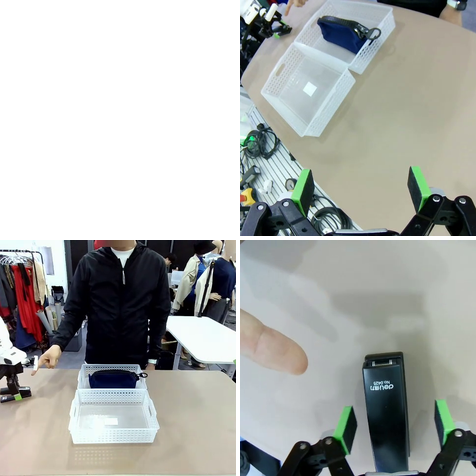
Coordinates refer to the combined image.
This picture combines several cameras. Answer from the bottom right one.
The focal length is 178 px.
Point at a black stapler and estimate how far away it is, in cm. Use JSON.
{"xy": [384, 382], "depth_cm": 12.1}
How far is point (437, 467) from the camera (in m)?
0.07
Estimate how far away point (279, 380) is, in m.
0.18
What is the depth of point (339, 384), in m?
0.17
